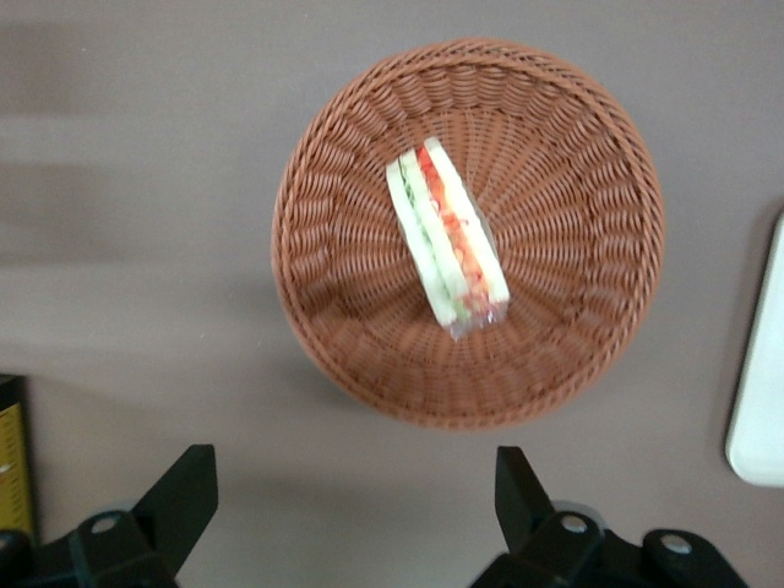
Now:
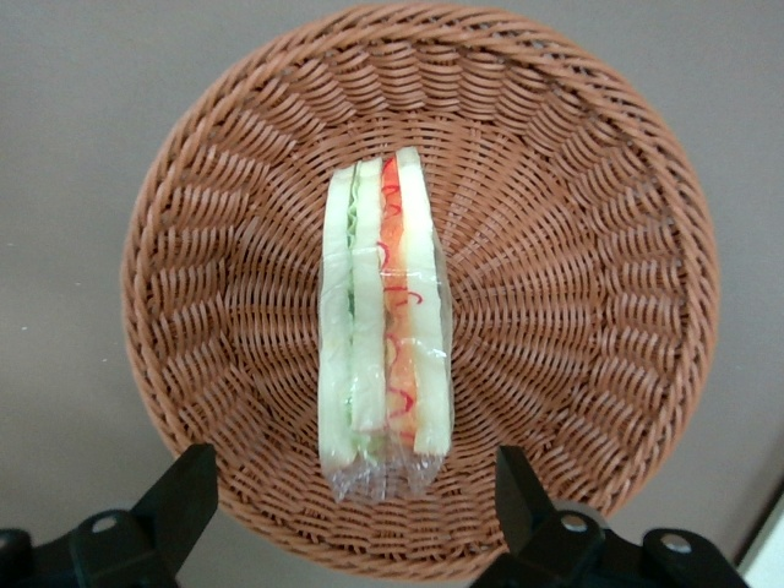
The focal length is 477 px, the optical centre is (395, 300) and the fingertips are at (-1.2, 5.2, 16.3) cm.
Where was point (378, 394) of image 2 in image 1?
[460, 278]
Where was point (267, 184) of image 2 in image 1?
[342, 188]
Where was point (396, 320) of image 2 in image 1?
[456, 237]
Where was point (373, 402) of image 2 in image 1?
[458, 282]
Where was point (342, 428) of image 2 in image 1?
[445, 300]
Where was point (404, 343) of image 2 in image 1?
[466, 247]
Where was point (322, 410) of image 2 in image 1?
[430, 294]
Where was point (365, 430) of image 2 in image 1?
[459, 297]
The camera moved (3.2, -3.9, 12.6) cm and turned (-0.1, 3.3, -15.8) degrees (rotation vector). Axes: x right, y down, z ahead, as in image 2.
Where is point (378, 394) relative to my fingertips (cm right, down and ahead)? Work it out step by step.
In image 1: (460, 278)
Lens distortion: small
With the camera's turn undone = (460, 278) rotated by (0.1, -3.3, 15.8) degrees = (436, 292)
Shift in y = 292 - 394 = -102 px
Pixels from centre = 292 - 300 = -8 px
Depth = (focal length × move down - pixels from centre × move ahead) / shift = (477 × (-3.9) - (-8) × 12.6) / (-102) = (-1860.3 - (-100.8)) / (-102) = -1759.5 / (-102) = 17.2 cm
Right of the camera = (x - centre x) × depth / focal length = (378 - 395) × 17.2 / 477 = -0.6 cm
Down from the camera = (y - centre y) × depth / focal length = (394 - 300) × 17.2 / 477 = 3.4 cm
Offset = (right, down, depth) - fingertips = (-0.6, 3.4, 17.2) - (-1.2, 5.2, 16.3) = (0.6, -1.8, 0.9) cm
Between the fingers? maybe
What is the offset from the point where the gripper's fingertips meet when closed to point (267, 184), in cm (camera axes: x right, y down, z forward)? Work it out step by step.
In image 1: (342, 188)
Lens distortion: small
With the camera's turn undone = (342, 188) rotated by (0.1, -3.3, 15.8) degrees = (347, 172)
Shift in x = 347 - 267 = 80 px
Pixels from centre = 347 - 395 = -48 px
Depth = (focal length × move right - pixels from centre × move ahead) / shift = (477 × 3.2 - (-48) × 12.6) / 80 = (1526.4 - (-604.8)) / 80 = 2131.2 / 80 = 26.6 cm
Right of the camera = (x - centre x) × depth / focal length = (267 - 395) × 26.6 / 477 = -7.1 cm
Down from the camera = (y - centre y) × depth / focal length = (184 - 300) × 26.6 / 477 = -6.5 cm
Offset = (right, down, depth) - fingertips = (-7.1, -6.5, 26.6) - (-1.2, 5.2, 16.3) = (-5.9, -11.7, 10.3) cm
Between the fingers? no
